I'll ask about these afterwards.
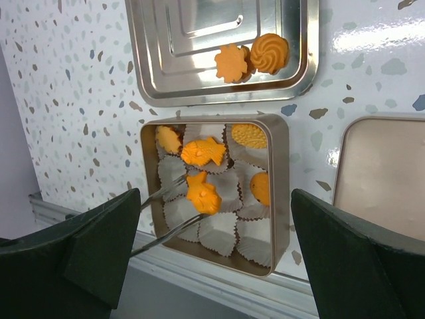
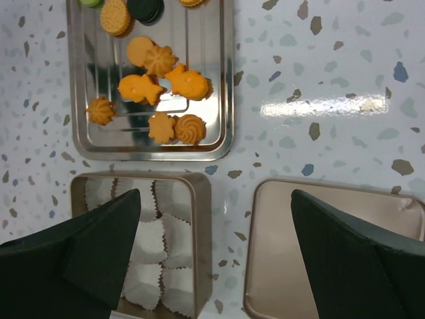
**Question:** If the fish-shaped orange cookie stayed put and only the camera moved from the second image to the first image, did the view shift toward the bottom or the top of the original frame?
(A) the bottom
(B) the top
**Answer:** (B)

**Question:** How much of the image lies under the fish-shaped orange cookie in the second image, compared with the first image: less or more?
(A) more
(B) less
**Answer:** (A)

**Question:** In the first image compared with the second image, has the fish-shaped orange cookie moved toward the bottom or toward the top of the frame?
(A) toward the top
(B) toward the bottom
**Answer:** (B)

